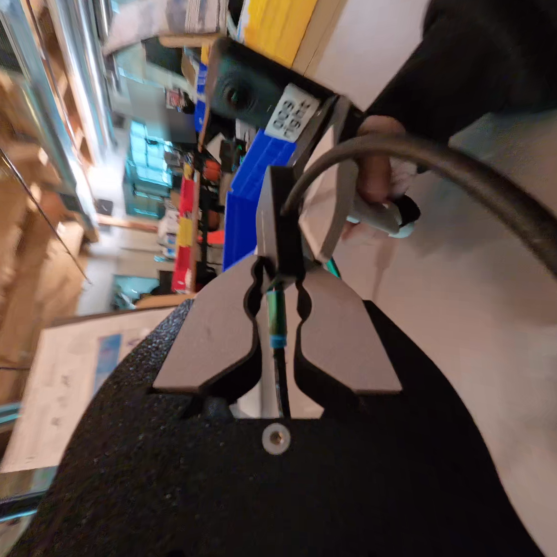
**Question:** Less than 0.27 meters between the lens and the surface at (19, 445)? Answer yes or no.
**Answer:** No.

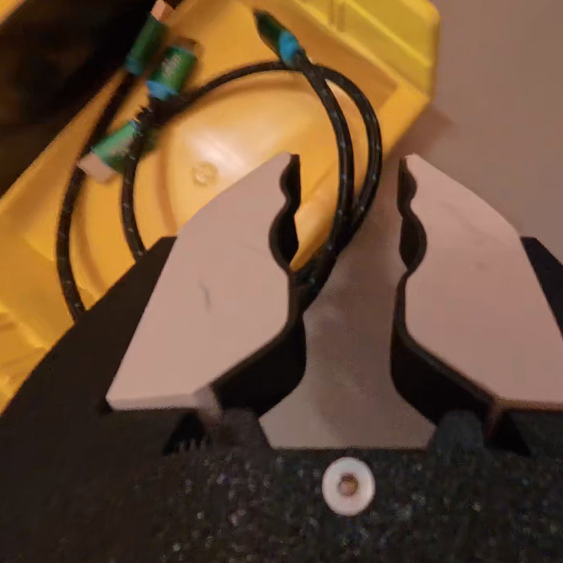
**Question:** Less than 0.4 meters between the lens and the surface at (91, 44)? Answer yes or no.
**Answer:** Yes.

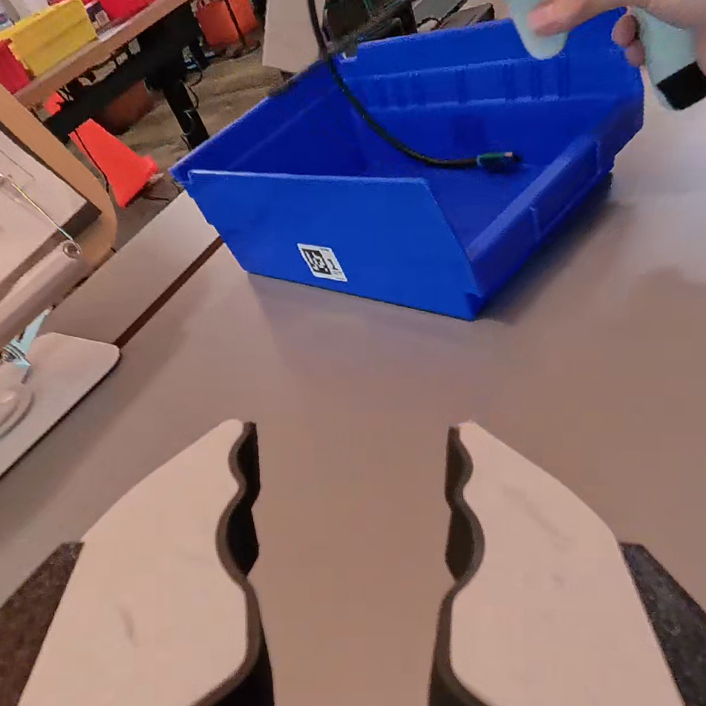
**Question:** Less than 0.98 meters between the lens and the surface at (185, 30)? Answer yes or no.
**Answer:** No.

